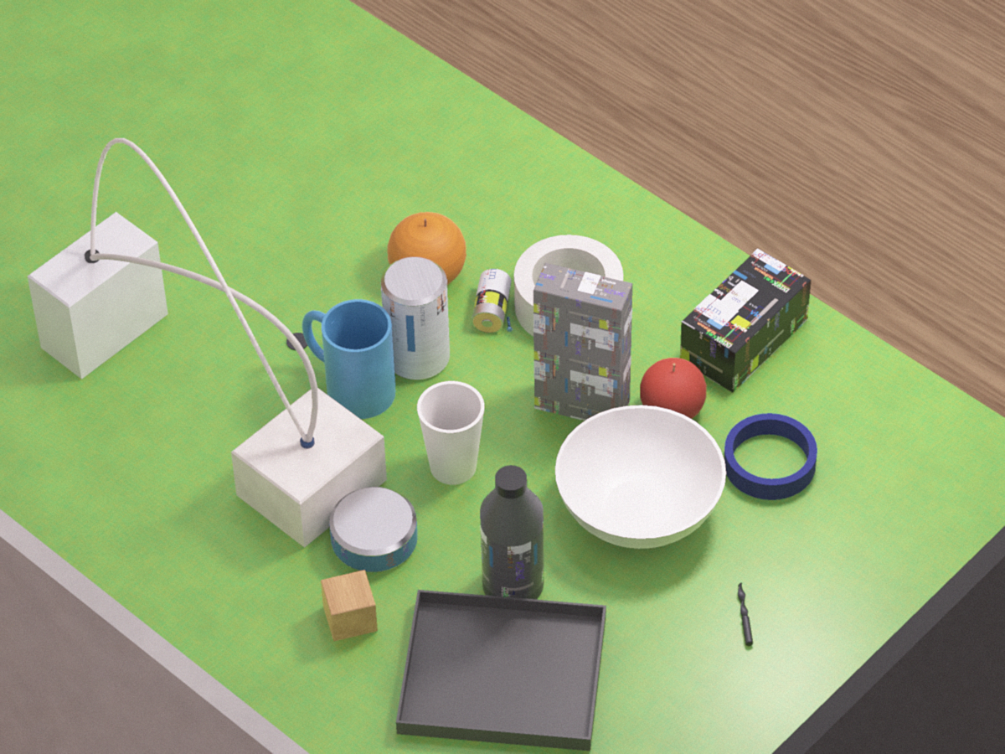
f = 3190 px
- depth check: the surface at (818, 57) vs the box at (581, 342), which is farther
- the surface at (818, 57)
- depth check: the surface at (105, 276) vs the surface at (991, 593), which is farther
- the surface at (105, 276)
- I need to know: is the surface at (188, 569) over 2 meters from the camera?
- yes
- What's the as-the-crow-flies distance from the box at (581, 342) to the cup at (451, 430)?
- around 0.16 meters
- Along the viewing direction, how far away is the cup at (451, 430)?
- around 3.18 meters
